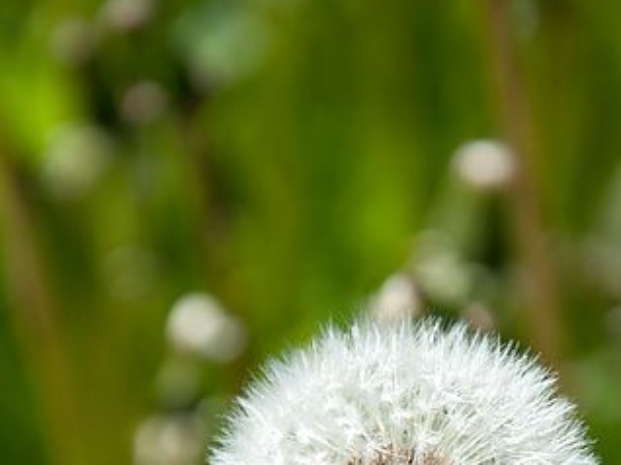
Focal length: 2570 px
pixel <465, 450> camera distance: 10.7 inches
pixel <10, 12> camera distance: 17.0 inches
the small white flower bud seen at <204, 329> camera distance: 16.0 inches
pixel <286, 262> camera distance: 20.9 inches
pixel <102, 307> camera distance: 21.3 inches
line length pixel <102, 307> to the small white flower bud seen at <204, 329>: 5.5 inches
